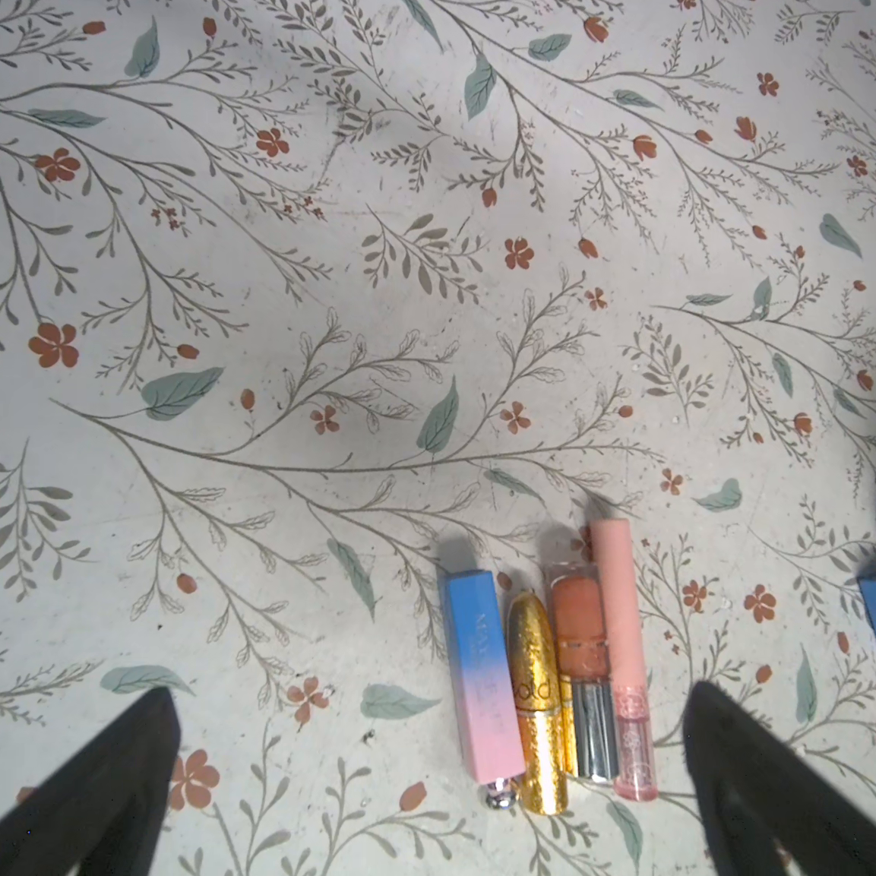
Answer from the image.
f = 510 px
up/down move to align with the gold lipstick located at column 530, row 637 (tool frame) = 0.077 m down
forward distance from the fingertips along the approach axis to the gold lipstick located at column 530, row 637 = 0.083 m
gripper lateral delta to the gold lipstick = 0.041 m right
